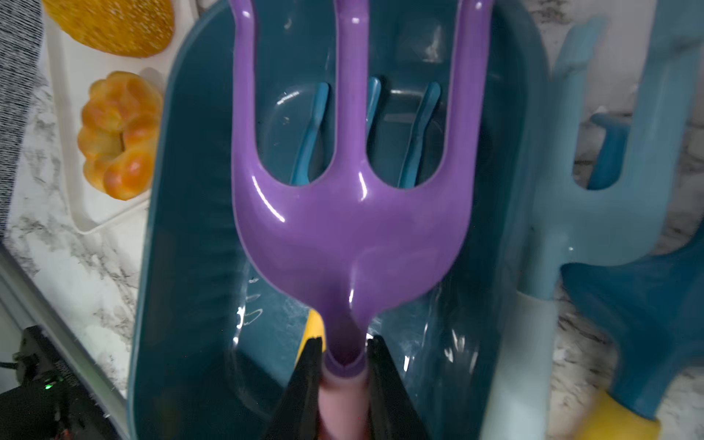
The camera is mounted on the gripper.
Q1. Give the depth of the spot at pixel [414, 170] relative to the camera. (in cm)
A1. 13.6 cm

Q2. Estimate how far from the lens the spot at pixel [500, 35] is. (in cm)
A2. 8.4 cm

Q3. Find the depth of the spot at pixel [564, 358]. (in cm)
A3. 12.1 cm

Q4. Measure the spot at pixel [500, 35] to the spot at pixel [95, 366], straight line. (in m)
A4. 0.432 m

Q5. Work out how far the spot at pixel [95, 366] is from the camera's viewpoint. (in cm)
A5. 27.0 cm

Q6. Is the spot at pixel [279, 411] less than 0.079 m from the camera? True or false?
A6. true

